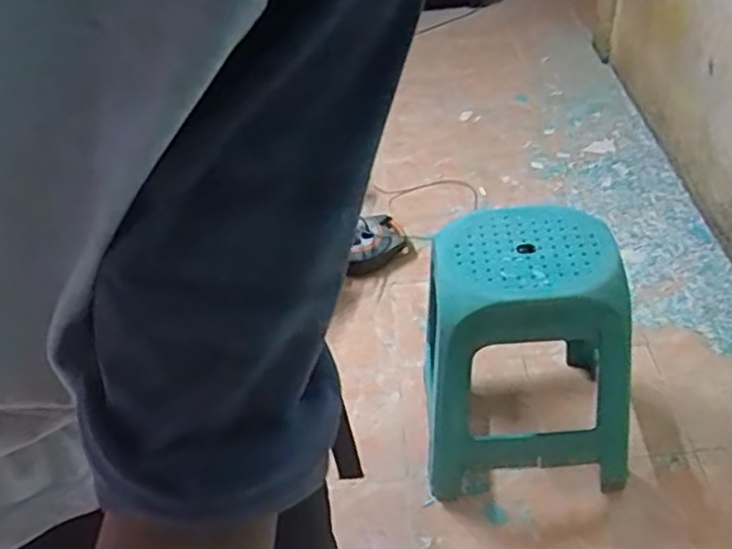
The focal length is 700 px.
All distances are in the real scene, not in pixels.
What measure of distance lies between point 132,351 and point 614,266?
3.334 ft

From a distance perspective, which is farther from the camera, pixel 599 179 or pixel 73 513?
pixel 599 179

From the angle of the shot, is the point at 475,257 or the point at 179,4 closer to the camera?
the point at 179,4

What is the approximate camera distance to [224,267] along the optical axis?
0.708 feet

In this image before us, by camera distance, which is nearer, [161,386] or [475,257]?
[161,386]

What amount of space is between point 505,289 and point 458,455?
0.36 metres

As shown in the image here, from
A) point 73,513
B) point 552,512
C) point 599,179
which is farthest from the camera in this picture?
point 599,179

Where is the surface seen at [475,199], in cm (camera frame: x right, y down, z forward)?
(31.5, -21.5, 201.1)

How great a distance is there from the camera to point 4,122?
8.27 inches

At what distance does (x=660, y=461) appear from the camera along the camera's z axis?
4.610 ft

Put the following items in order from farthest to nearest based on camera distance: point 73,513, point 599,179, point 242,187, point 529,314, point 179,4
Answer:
point 599,179
point 529,314
point 73,513
point 242,187
point 179,4

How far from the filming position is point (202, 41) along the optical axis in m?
0.18

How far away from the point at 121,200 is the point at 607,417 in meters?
1.17

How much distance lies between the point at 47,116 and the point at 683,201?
1885 mm

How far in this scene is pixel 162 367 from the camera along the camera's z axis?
231 mm

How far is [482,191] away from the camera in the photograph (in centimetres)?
201.1

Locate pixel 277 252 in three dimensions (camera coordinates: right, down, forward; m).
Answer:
(-0.027, -0.007, 0.217)

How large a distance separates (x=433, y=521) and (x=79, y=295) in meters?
1.24

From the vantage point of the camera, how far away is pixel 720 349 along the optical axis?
1.54m

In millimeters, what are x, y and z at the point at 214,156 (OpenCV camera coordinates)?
(-42, -33, 199)

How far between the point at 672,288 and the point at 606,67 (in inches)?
35.56

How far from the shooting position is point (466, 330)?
1.09 m

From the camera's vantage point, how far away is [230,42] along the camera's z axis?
17.4cm
